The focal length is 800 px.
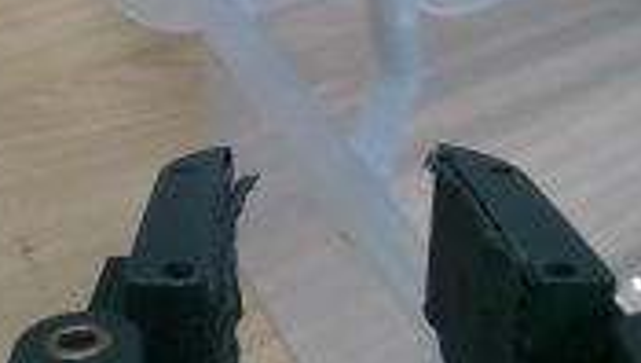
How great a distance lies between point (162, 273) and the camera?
77mm

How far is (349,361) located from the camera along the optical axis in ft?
0.777

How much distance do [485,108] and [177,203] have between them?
23.3cm

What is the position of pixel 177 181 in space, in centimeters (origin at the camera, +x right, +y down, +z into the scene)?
(-1.8, 0.0, 9.7)

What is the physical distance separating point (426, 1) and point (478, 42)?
0.619ft

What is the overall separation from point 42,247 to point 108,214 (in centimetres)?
2.4

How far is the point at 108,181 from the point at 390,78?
143mm

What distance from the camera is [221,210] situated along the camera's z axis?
9.1 cm

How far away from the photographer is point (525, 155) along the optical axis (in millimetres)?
295

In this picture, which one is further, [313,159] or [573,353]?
[313,159]

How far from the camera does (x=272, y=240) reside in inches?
10.21

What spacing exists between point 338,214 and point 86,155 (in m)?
0.143

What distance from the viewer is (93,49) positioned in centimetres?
30.1

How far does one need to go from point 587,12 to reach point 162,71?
0.183m

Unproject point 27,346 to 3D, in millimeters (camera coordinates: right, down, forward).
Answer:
(-26, 15, 68)

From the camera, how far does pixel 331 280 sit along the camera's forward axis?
253mm

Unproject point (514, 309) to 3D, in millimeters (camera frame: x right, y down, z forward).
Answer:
(19, 13, 83)

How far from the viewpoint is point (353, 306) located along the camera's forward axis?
0.814 feet

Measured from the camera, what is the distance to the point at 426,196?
27.8 cm

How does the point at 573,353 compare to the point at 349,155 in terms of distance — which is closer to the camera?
the point at 573,353
